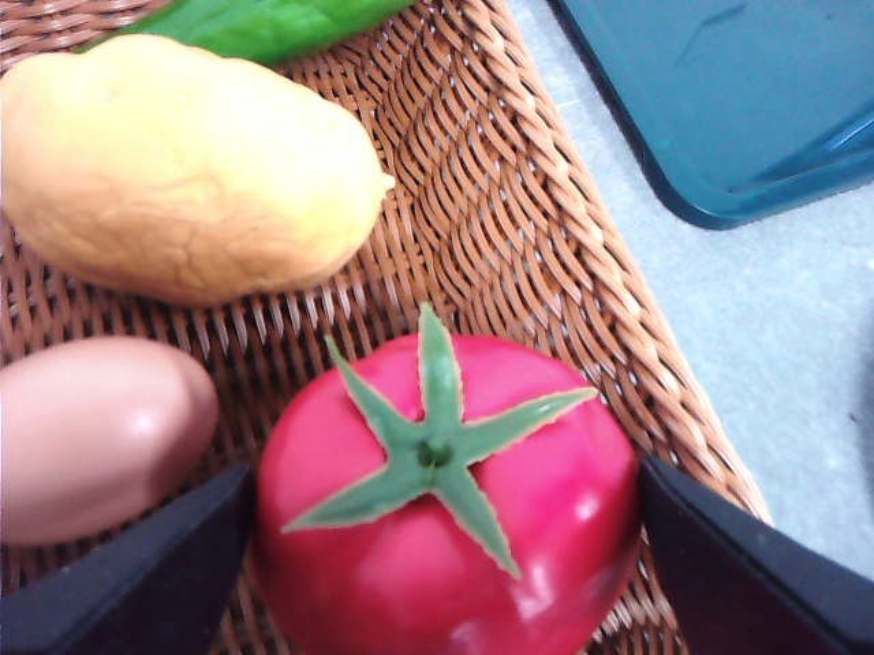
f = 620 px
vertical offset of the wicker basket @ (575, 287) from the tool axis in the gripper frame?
Up by 1.0 in.
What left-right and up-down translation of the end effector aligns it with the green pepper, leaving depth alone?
Left by 2.1 in / up by 3.6 in.
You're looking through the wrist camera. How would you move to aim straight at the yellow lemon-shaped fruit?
Left by 2.3 in / up by 2.2 in.
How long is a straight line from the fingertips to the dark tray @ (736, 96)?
8.9 in.
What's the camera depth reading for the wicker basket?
6.3 in.
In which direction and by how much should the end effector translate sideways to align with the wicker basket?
Right by 1.3 in.
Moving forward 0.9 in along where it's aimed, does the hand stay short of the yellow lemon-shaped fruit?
Yes.
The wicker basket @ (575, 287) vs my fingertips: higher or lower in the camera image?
Higher.
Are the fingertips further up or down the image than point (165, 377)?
Down.
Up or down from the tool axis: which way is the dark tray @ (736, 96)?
Up.
